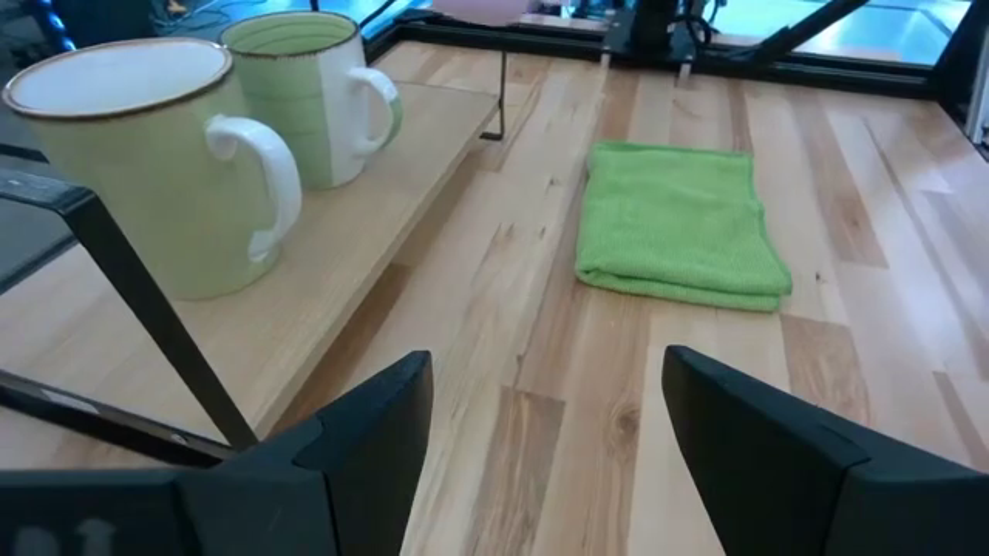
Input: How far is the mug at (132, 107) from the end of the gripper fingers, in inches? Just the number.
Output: 9
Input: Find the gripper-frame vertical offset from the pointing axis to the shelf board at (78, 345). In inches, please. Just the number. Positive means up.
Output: -3
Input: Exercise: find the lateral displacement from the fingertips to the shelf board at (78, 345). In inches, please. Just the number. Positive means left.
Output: 9
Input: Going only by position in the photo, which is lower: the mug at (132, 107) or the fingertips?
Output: the fingertips
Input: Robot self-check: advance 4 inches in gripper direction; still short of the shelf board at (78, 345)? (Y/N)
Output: Y
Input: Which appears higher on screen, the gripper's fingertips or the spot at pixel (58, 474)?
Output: the gripper's fingertips
